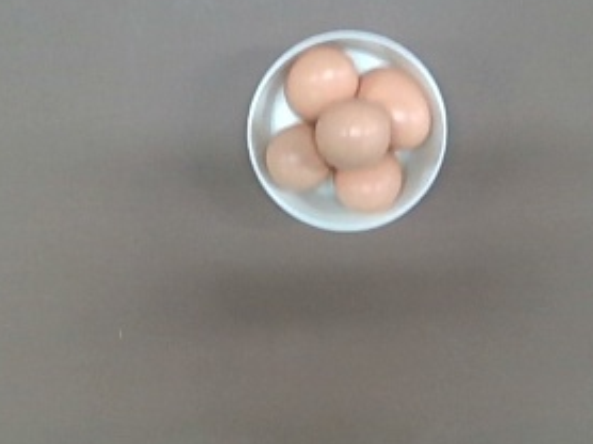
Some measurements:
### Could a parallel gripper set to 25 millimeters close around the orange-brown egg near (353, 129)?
No.

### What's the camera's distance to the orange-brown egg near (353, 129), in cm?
About 49.5 centimeters.

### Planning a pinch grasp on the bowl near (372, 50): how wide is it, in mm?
About 124 millimeters.

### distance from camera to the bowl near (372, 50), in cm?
About 51.9 centimeters.

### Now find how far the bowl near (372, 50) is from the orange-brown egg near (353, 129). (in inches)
About 2.3 inches.

